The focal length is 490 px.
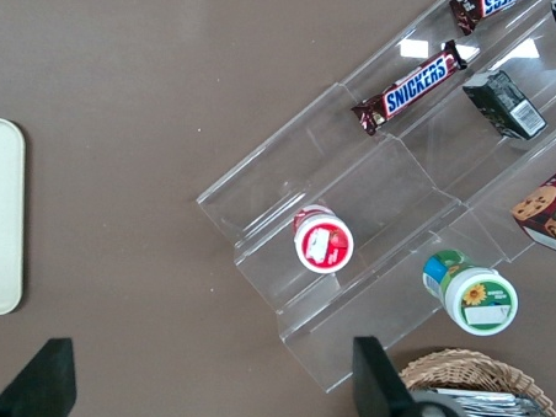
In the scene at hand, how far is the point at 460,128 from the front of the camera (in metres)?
0.59

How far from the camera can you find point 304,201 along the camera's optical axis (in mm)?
595

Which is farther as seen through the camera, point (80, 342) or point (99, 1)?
point (80, 342)

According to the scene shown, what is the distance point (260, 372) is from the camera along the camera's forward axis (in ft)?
2.12

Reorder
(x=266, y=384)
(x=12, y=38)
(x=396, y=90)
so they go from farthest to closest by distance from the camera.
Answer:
(x=266, y=384)
(x=12, y=38)
(x=396, y=90)

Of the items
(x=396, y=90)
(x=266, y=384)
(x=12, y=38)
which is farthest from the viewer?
(x=266, y=384)

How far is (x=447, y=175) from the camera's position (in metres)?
0.60

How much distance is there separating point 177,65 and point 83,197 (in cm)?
20.3

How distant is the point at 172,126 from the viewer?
58.4 cm

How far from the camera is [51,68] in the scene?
56.9cm

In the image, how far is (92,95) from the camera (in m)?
0.57

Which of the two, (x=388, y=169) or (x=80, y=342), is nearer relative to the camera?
(x=388, y=169)

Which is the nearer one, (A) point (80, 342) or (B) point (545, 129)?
(B) point (545, 129)

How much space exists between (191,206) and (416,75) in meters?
0.30

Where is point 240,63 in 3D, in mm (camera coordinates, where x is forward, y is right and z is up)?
(572, -45, 174)

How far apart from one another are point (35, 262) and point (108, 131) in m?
0.20

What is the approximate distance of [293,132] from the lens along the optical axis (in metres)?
0.59

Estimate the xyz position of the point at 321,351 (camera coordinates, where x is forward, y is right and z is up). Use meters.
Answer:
(0.535, 0.046, -0.151)

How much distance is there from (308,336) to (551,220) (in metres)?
0.26

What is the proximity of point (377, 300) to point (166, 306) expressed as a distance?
267 mm

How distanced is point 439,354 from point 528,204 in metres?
0.23

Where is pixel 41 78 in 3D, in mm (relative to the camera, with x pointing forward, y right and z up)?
(571, -289, 159)

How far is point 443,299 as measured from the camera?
0.41m
